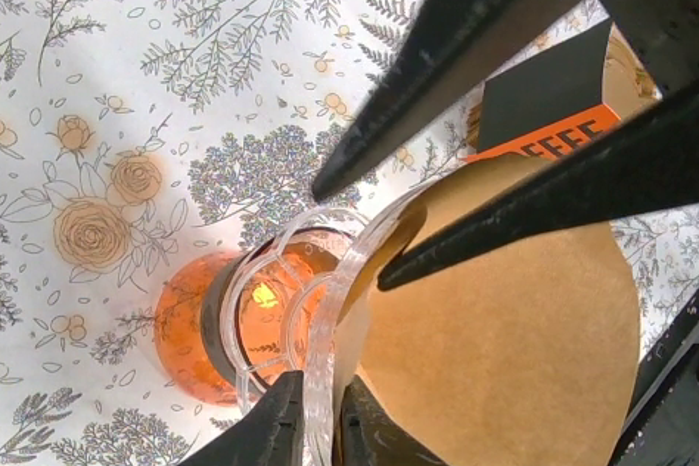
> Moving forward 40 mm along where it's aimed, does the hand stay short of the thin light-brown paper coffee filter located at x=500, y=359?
No.
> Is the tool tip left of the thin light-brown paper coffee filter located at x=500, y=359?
Yes.
